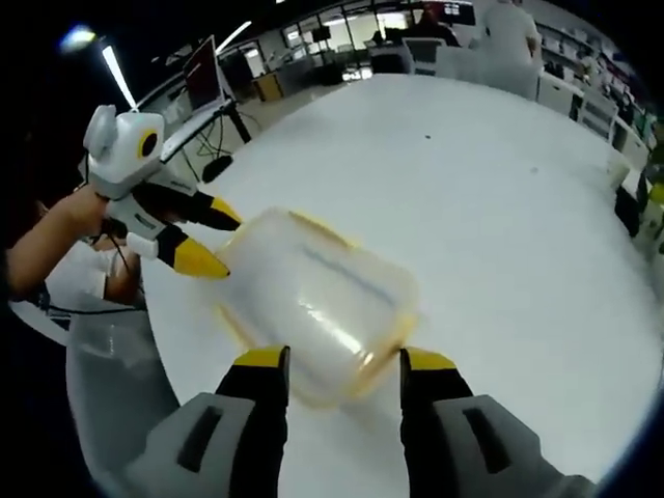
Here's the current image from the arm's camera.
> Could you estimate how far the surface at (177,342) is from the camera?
9.2 inches
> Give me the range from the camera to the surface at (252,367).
3.1 inches
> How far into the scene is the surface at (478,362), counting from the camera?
5.7 inches
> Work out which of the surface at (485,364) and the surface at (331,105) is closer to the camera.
the surface at (485,364)
